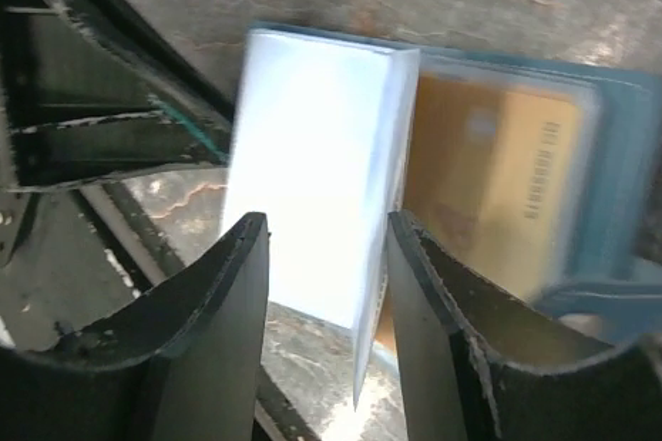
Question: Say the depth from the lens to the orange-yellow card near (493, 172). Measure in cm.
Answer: 17 cm.

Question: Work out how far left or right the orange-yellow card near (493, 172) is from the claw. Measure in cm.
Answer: 5 cm to the right.

